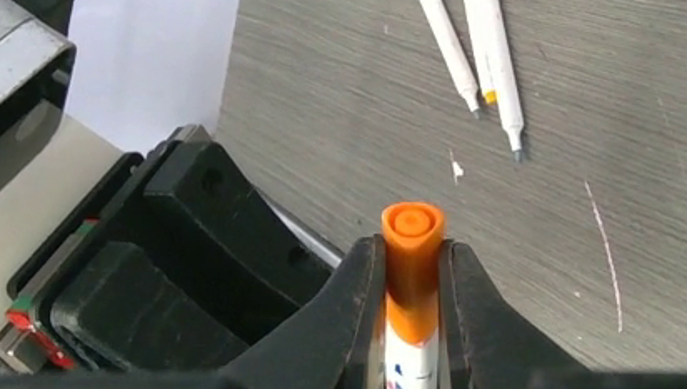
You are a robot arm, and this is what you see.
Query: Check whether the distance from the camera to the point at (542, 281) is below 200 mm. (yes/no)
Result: no
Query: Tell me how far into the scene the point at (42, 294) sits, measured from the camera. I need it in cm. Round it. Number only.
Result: 17
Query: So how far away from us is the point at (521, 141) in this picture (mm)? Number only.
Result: 406
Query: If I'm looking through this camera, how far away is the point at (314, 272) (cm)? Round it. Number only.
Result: 20
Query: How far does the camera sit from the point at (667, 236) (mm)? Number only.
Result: 334
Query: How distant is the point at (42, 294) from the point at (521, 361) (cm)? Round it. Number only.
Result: 12
